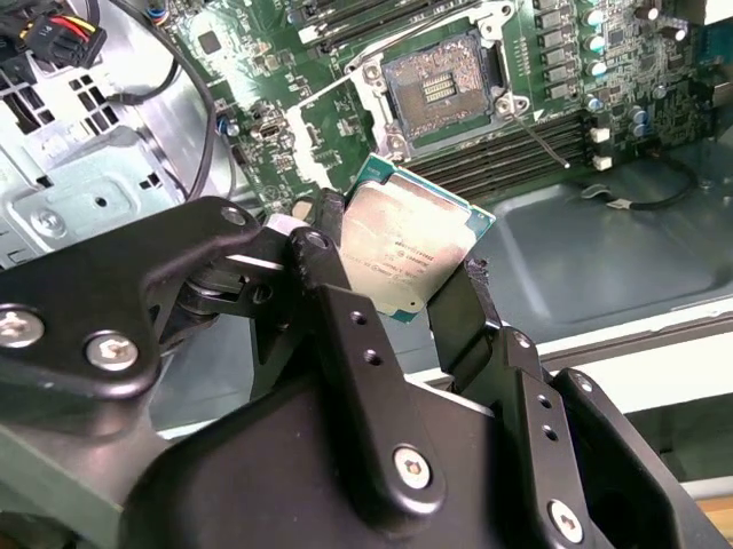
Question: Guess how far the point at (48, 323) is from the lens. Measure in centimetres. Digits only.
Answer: 6.1

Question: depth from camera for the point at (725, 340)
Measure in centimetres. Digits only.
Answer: 19.6

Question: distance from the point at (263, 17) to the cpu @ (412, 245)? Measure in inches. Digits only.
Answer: 7.7

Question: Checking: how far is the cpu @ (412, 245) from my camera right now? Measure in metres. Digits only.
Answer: 0.146

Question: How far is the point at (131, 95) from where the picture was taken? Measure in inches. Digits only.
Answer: 11.7

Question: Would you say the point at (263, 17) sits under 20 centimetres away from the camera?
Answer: No.

